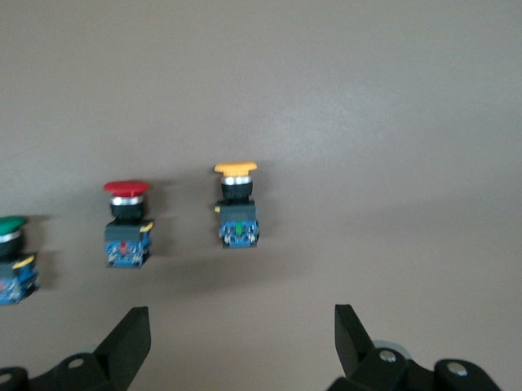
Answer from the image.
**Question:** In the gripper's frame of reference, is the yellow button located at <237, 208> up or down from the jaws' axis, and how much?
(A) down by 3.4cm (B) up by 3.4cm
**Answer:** (B) up by 3.4cm

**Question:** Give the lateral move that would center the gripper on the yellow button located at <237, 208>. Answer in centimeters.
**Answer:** Left by 1.1cm

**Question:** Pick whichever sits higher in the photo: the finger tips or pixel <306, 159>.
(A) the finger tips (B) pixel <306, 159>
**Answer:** (B) pixel <306, 159>

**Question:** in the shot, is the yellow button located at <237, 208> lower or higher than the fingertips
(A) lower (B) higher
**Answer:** (B) higher

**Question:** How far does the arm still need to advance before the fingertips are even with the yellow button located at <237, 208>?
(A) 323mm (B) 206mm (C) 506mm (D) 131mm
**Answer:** (D) 131mm

